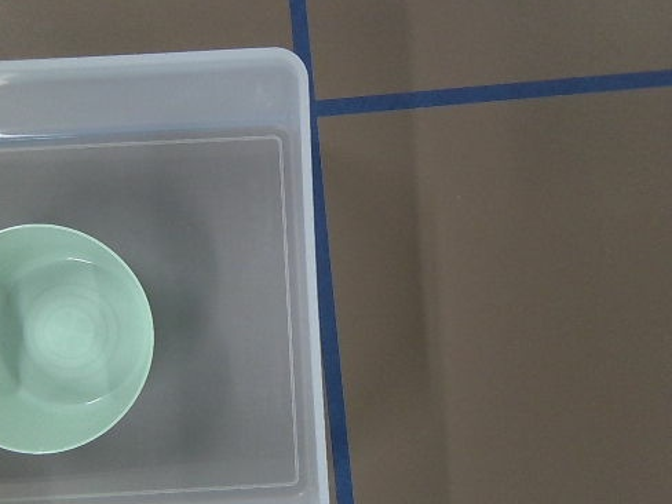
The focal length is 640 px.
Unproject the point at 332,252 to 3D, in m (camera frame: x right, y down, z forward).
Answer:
(-0.002, 0.000, 0.385)

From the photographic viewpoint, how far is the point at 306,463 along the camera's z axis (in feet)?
1.220

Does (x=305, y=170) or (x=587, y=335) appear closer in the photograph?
(x=305, y=170)

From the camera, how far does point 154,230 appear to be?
38.1cm

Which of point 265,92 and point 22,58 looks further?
point 22,58

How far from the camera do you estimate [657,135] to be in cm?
39.9

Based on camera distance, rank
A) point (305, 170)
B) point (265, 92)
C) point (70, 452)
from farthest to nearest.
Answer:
point (70, 452) > point (265, 92) > point (305, 170)

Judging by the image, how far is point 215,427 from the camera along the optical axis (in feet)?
1.236

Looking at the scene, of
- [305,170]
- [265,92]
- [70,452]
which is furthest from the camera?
[70,452]

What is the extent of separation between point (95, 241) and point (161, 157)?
0.069 meters

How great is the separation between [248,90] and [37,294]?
17.6cm

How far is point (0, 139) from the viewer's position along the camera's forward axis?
0.379 metres

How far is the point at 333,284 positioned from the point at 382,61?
0.453 feet

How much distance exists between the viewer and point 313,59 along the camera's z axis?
39.1cm

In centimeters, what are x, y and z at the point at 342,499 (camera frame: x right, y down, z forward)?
(0.4, 14.8, 37.9)

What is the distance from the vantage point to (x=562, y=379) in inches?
15.31

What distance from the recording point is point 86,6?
0.385 m

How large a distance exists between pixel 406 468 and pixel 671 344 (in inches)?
7.01

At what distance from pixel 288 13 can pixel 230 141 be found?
0.085 metres

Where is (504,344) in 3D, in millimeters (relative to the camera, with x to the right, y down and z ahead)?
(102, 56, 388)

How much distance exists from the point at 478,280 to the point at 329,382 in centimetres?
10.9

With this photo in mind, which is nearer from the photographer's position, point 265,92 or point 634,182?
point 265,92

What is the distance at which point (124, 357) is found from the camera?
37.5 cm
